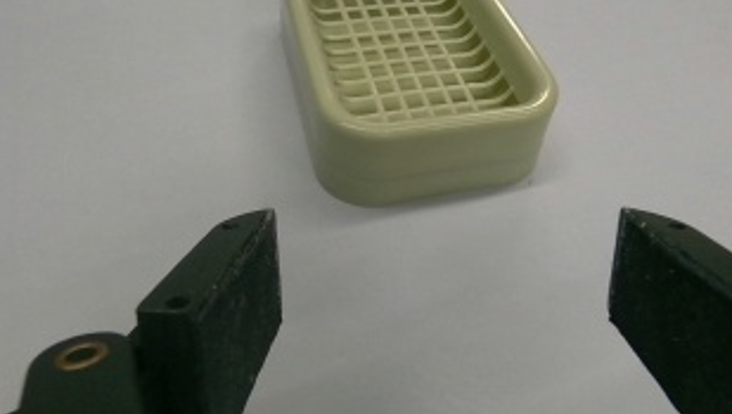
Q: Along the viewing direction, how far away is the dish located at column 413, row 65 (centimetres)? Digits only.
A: 20.3
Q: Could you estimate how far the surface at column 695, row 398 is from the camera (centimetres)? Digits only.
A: 7.4
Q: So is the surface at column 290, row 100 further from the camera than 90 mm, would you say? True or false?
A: true
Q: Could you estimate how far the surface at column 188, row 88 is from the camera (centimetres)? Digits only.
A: 20.9
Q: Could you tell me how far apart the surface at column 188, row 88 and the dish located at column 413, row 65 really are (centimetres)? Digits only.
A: 9.0
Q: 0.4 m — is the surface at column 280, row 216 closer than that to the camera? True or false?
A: true
